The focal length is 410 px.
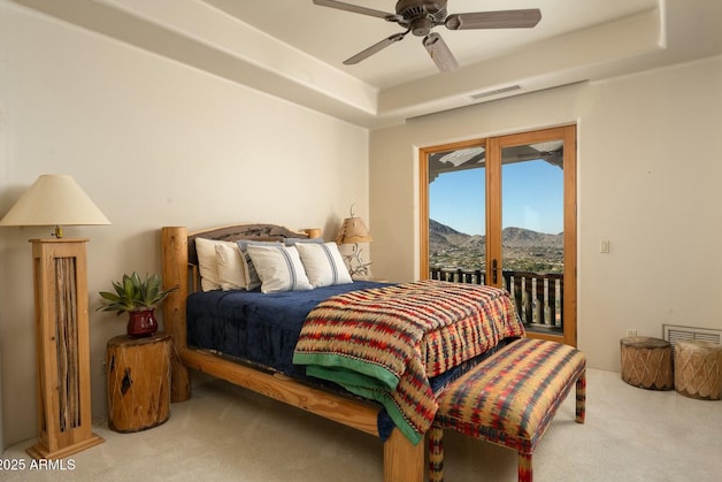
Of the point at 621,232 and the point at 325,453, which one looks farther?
the point at 621,232

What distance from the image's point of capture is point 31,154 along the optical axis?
242 cm

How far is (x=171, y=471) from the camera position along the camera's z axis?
203 cm

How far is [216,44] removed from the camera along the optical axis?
9.61 feet

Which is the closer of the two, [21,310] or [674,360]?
[21,310]

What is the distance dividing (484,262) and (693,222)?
1786 millimetres

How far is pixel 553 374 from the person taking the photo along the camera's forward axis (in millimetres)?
2033

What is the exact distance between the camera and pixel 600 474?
6.39ft

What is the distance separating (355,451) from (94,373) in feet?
5.98

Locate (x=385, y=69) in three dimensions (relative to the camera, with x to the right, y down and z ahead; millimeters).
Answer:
(244, -1683, 3998)

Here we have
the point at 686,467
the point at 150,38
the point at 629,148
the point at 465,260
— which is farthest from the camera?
the point at 465,260

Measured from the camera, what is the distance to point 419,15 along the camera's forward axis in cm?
227

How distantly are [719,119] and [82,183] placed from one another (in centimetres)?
454

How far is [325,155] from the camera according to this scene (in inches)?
179

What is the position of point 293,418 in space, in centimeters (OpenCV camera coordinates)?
(-43, 114, 261)

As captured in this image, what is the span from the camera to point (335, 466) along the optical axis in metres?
2.05

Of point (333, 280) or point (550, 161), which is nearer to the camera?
point (333, 280)

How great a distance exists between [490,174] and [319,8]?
237 cm

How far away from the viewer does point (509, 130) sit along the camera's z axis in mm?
4043

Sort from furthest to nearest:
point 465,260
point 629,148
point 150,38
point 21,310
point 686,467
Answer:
point 465,260, point 629,148, point 150,38, point 21,310, point 686,467

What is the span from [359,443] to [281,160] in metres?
2.71

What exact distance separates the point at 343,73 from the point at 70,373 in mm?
3344

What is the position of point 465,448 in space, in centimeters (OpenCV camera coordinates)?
(56, 112, 220)
